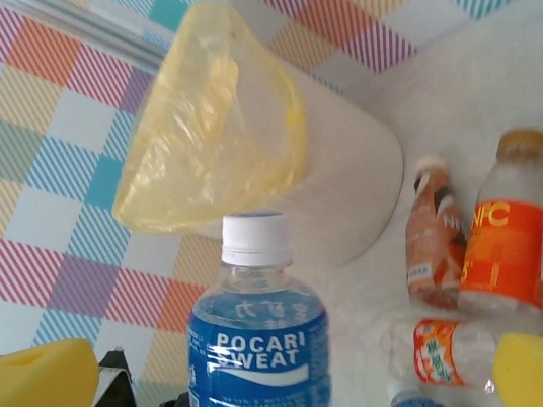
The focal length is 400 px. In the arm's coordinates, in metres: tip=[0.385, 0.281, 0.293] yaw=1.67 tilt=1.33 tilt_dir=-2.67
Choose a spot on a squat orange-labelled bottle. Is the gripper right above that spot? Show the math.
Squat orange-labelled bottle: pixel (505, 241)
Spot straight below the gripper: right of the image
Error right in the image ≈ -0.040 m
Error up in the image ≈ 0.135 m
Image right, in the arm's axes = (cos(yaw), sin(yaw)) = (cos(1.67), sin(1.67)) = (-0.099, 0.995)
Image up, in the arm's axes = (-sin(yaw), cos(yaw)) = (-0.995, -0.099)
Move = error right × image right + error up × image up = -0.040 × (-0.099, 0.995) + 0.135 × (-0.995, -0.099) = (-0.130, -0.053) m
New position = tip + move = (0.385, 0.281) + (-0.130, -0.053) = (0.255, 0.228) m
Length of the move = √((-0.130)² + (-0.053)²) = 0.140 m
Lined up (within 0.02 m)? 0.140 ≥ 0.02, so no
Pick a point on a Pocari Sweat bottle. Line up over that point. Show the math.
Pocari Sweat bottle: pixel (259, 367)
Spot straight below the gripper: right of the image
Error right in the image ≈ -0.060 m
Error up in the image ≈ 0.017 m
Image right, in the arm's axes = (cos(yaw), sin(yaw)) = (cos(1.67), sin(1.67)) = (-0.099, 0.995)
Image up, in the arm's axes = (-sin(yaw), cos(yaw)) = (-0.995, -0.099)
Move = error right × image right + error up × image up = -0.060 × (-0.099, 0.995) + 0.017 × (-0.995, -0.099) = (-0.011, -0.061) m
New position = tip + move = (0.385, 0.281) + (-0.011, -0.061) = (0.374, 0.220) m
Length of the move = √((-0.011)² + (-0.061)²) = 0.062 m
Lined up already (within 0.02 m)? 0.062 ≥ 0.02, so no
